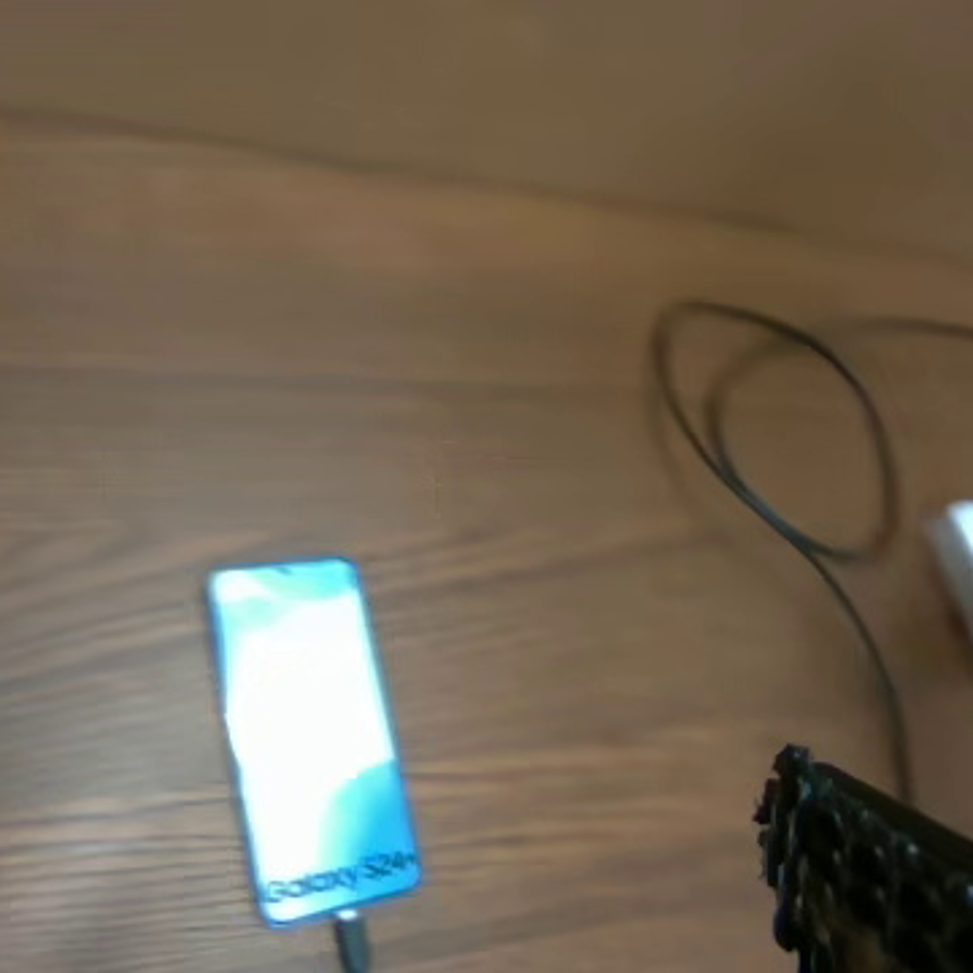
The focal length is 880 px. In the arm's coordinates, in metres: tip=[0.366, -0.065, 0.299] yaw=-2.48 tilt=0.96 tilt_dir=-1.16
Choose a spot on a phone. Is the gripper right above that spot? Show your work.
Phone: pixel (317, 771)
Going straight down, the gripper lands at: (98, 886)
Error right in the image: about 0.089 m
Error up in the image: about 0.050 m
Image right, in the arm's axes = (cos(yaw), sin(yaw)) = (cos(-2.48), sin(-2.48)) = (-0.789, -0.614)
Image up, in the arm's axes = (-sin(yaw), cos(yaw)) = (0.614, -0.789)
Move = error right * image right + error up * image up = 0.089 * (-0.789, -0.614) + 0.050 * (0.614, -0.789) = (-0.040, -0.094) m
Goal = tip + move = (0.366, -0.065) + (-0.040, -0.094) = (0.326, -0.159) m
Distance to move = sqrt((-0.040)^2 + (-0.094)^2) = 0.102 m
Lined up (within 0.02 m)? 0.102 >= 0.02, so no
